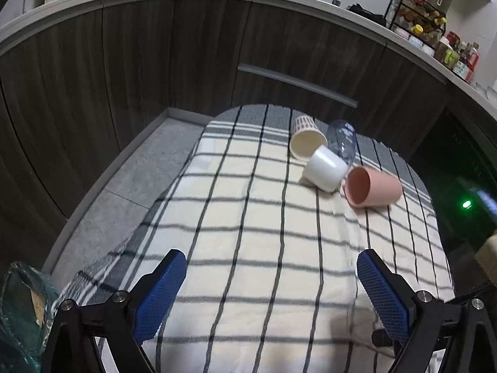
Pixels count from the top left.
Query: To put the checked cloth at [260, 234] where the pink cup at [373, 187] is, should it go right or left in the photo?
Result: right
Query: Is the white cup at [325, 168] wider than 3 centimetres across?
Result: yes
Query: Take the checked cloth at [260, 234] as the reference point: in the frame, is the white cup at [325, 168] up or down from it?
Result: up
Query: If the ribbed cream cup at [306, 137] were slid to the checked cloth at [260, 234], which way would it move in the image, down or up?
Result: down
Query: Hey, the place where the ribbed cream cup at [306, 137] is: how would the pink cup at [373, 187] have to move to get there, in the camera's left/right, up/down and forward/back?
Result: left by 10.8 centimetres, up by 9.9 centimetres, forward by 6.4 centimetres
